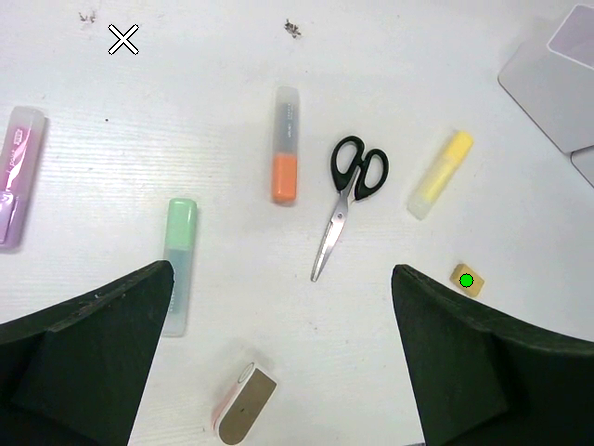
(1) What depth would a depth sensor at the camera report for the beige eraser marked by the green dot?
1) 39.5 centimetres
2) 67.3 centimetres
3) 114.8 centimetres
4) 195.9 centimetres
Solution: 1) 39.5 centimetres
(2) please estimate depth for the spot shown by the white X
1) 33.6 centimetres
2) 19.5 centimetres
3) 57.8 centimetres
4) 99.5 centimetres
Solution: 1) 33.6 centimetres
